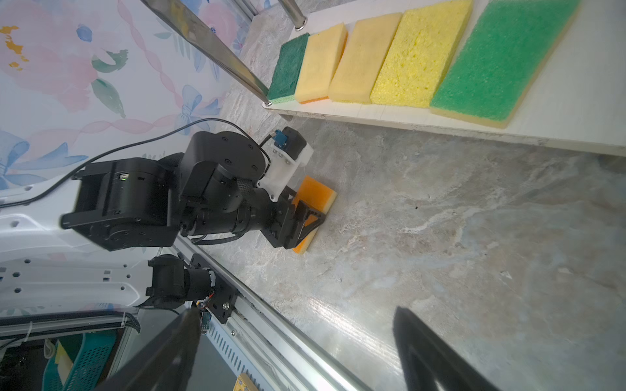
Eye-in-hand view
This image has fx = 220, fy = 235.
What would a ruler say the deep-yellow rectangular foam sponge @ column 324, row 45 is, lengthwise?
=> 4.8 inches
Estimate the distance between the camera and the orange sponge @ column 314, row 193.
=> 15.3 inches
